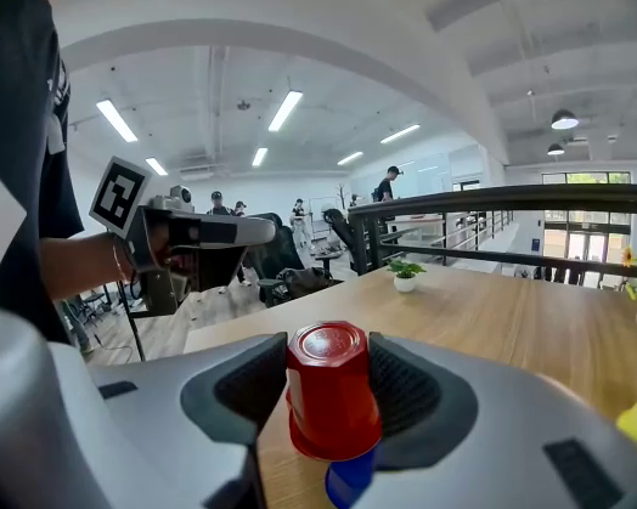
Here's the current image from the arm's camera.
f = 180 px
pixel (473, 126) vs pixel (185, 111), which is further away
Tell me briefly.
pixel (185, 111)
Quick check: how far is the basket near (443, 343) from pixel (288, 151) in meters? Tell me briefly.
I can't see the basket here.
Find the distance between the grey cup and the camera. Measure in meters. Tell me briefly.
I can't tell, because I don't see any grey cup.
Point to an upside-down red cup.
(331, 385)
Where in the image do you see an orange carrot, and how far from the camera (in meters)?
I'd need a view that shows the orange carrot, and this one doesn't.
